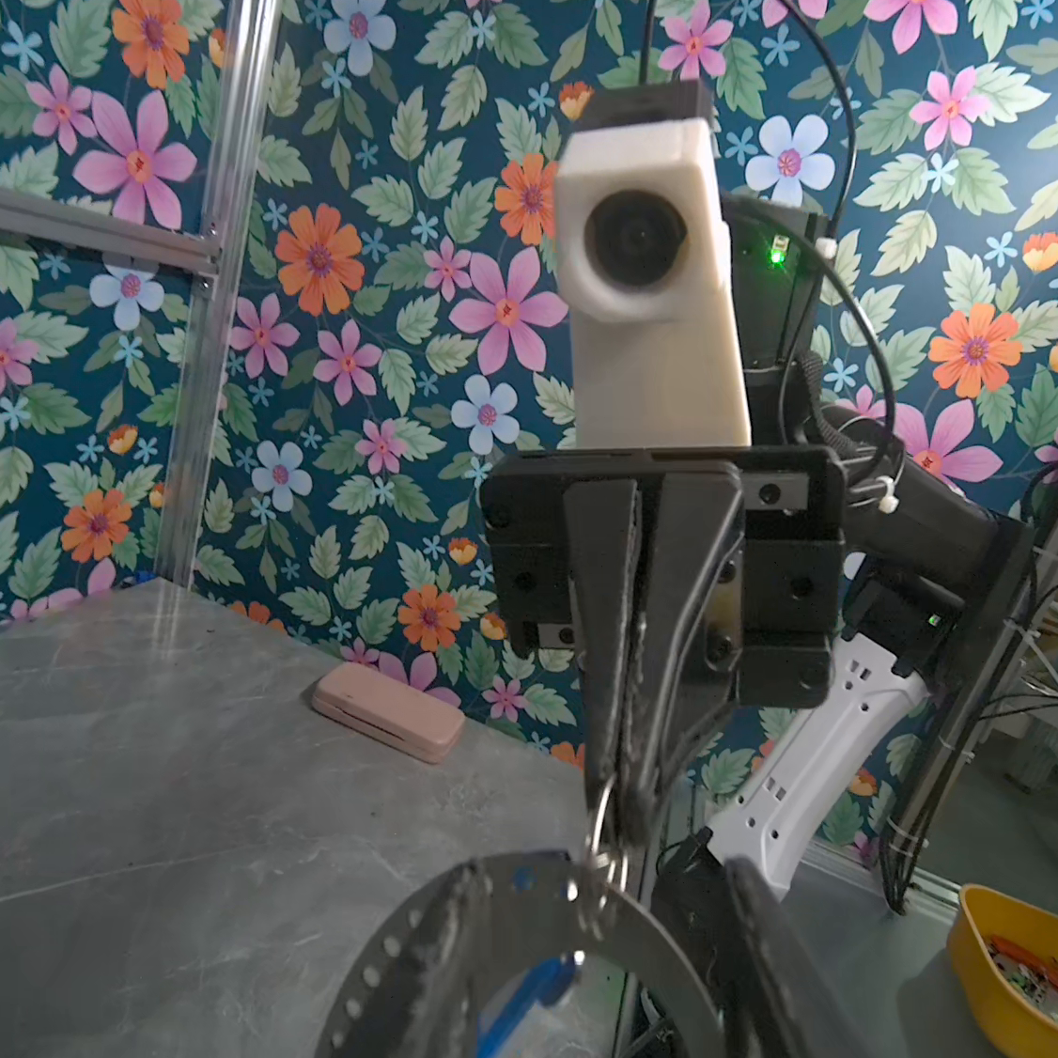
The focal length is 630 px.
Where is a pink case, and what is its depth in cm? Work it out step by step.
Pixel: (389, 710)
Edge pixels: (319, 679), (456, 741)
Size in the image = √((456 − 319)² + (741 − 679)²) = 150 px
Physical size ≈ 16.9 cm
Depth = focal length × physical size / size in the image = 630 × 16.9 / 150 = 71.0 cm
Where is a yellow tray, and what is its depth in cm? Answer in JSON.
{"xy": [1028, 1039], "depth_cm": 56.5}
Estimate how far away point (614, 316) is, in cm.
14.3
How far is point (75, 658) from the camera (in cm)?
65.6
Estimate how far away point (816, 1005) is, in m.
0.07
